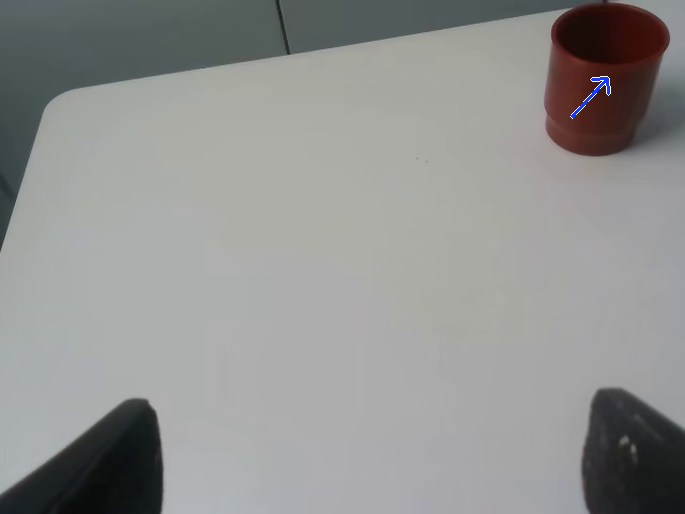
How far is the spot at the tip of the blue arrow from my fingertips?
About 407 mm.
